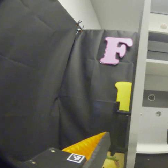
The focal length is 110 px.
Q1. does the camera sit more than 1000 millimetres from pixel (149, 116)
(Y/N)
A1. N

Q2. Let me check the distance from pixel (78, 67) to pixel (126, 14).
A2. Looks like 93.3 centimetres.

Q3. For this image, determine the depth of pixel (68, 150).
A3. The depth is 11.0 centimetres.

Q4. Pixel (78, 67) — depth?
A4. Its depth is about 89.9 centimetres.

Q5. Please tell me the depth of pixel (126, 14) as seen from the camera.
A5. Estimated at 103.6 centimetres.

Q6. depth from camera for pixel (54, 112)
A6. It's 94.0 centimetres away.

